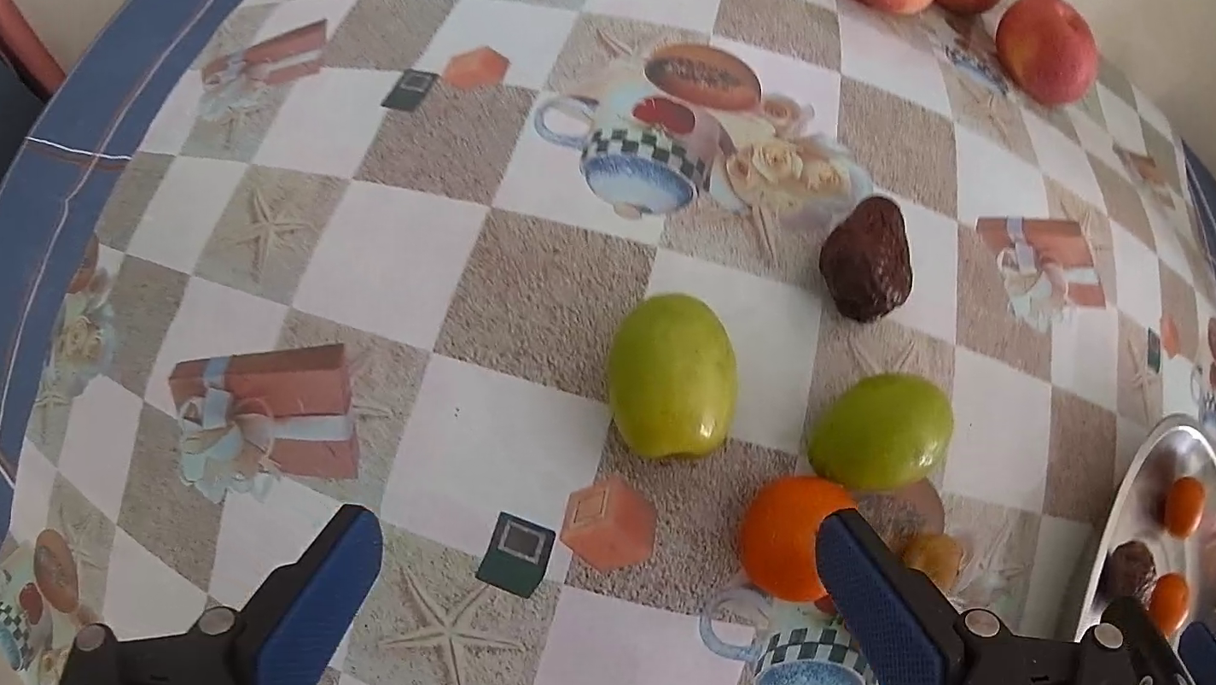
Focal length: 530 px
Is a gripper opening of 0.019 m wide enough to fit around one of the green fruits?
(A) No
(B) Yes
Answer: A
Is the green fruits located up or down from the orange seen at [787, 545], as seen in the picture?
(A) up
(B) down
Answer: A
